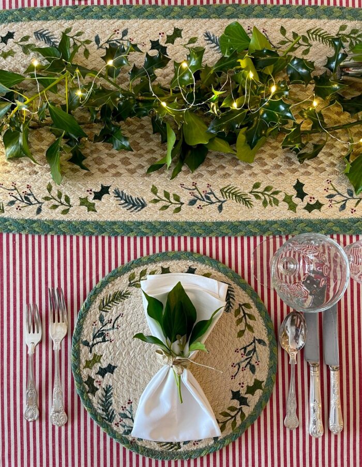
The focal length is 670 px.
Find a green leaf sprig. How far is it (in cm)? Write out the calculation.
Location: (177, 327)
Edge pixels: (170, 290), (181, 403)
Span in pixels = sqrt((181 - 170)^2 + (403 - 290)^2) = 114 px
True span ≈ 16.9 cm
Depth = focal length * true span / span in pixels = 670 * 16.9 / 114 = 99.3 cm
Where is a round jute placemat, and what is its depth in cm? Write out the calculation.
Location: (137, 360)
Edge pixels: (73, 343), (275, 366)
Span in pixels = sqrt((275 - 73)^2 + (366 - 343)^2) = 203 px
True span ≈ 31.9 cm
Depth = focal length * true span / span in pixels = 670 * 31.9 / 203 = 105.3 cm
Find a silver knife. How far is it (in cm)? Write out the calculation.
Location: (333, 367)
Edge pixels: (329, 309), (335, 434)
Span in pixels = sqrt((335 - 329)^2 + (434 - 309)^2) = 125 px
True span ≈ 19.7 cm
Depth = focal length * true span / span in pixels = 670 * 19.7 / 125 = 105.6 cm
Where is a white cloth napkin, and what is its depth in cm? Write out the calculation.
Location: (163, 385)
Edge pixels: (170, 440), (189, 274)
Span in pixels = sqrt((189 - 170)^2 + (440 - 274)^2) = 167 px
True span ≈ 25.4 cm
Depth = focal length * true span / span in pixels = 670 * 25.4 / 167 = 101.9 cm
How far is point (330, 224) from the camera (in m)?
1.071
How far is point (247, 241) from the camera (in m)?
1.075
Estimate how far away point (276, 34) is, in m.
1.071
